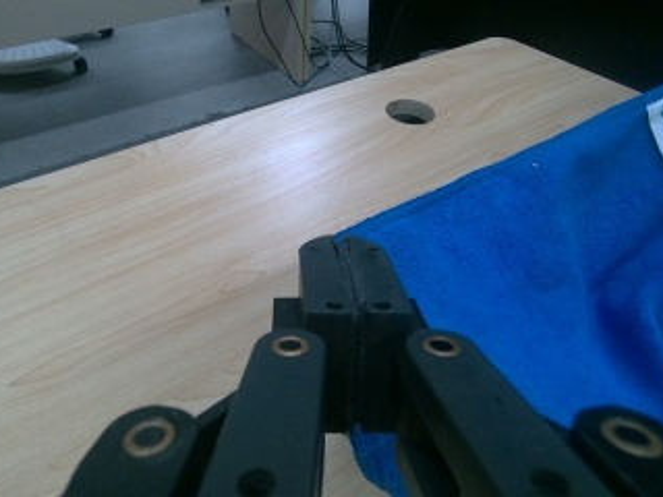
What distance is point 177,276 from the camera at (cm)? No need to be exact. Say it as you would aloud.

Twenty-nine centimetres

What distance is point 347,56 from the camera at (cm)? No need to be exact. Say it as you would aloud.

One hundred eighty-seven centimetres

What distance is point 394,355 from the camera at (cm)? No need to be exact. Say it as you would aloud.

Eight centimetres

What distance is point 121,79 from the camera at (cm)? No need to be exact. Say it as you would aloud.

One hundred sixty-three centimetres

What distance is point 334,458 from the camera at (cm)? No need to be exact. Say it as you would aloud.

Twenty-two centimetres

